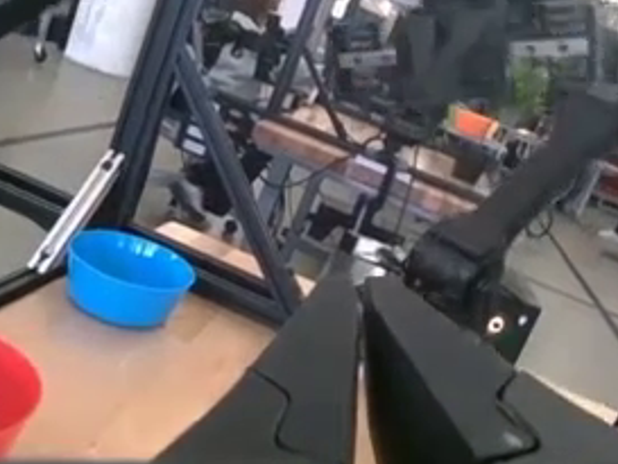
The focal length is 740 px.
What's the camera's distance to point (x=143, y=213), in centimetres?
91.8 centimetres

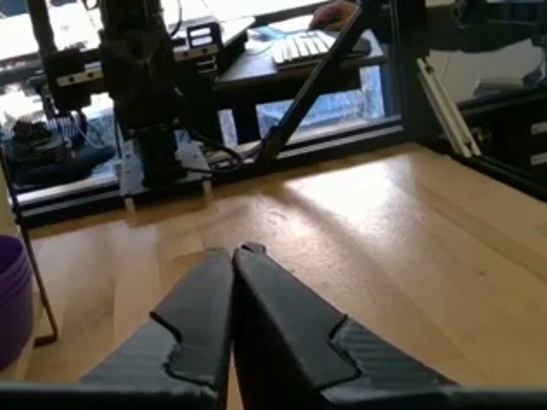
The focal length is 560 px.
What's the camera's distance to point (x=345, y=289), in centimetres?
49.7 centimetres

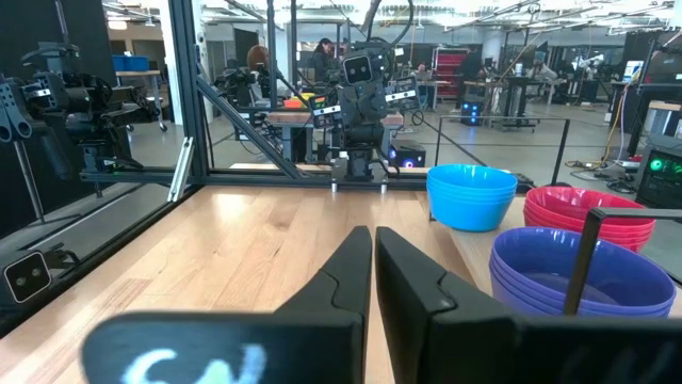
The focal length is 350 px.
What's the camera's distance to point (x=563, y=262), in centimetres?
38.2 centimetres

